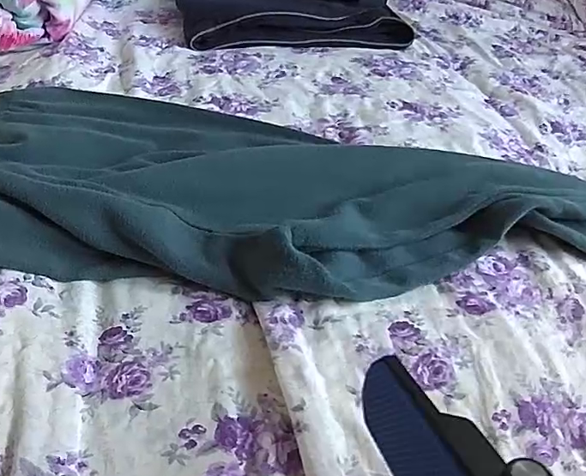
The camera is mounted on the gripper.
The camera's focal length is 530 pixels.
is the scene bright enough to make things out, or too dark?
Bright enough, looks like daylight.
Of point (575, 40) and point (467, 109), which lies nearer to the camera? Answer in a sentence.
Between point (575, 40) and point (467, 109), the one closer to the camera is point (467, 109).
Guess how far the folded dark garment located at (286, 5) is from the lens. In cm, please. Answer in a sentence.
The folded dark garment located at (286, 5) appears at a camera distance of 54.2 centimeters.
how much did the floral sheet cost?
There's no way to tell its price from the photo.
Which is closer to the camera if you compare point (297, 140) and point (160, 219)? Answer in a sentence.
Of point (160, 219) and point (297, 140), the one nearer the lens is point (160, 219).
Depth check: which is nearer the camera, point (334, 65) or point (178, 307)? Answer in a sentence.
Between point (334, 65) and point (178, 307), the lens is nearest to point (178, 307).
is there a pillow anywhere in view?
No, I don't see a pillow in the photo.
